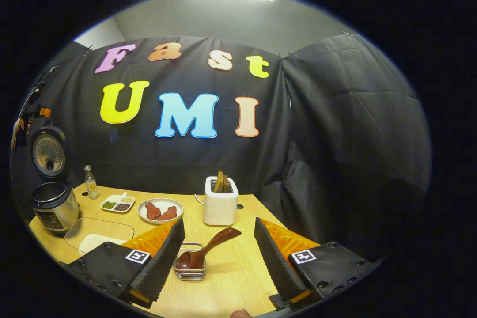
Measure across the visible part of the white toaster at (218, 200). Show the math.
True size ≈ 11.1 cm
Edges: (205, 200), (237, 202)
Size in the image = √((237 − 205)² + (202 − 200)²) = 32 px
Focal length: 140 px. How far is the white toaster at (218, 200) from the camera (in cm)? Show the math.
Distance from the camera = focal length × true size ÷ size in the image = 140 × 11.1 ÷ 32 = 48.6 cm
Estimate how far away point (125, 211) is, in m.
0.466
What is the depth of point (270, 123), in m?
0.879
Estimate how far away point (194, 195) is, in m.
0.758
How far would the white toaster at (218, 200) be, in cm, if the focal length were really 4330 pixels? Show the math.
Distance from the camera = focal length × true size ÷ size in the image = 4330 × 11.1 ÷ 32 = 1502.0 cm
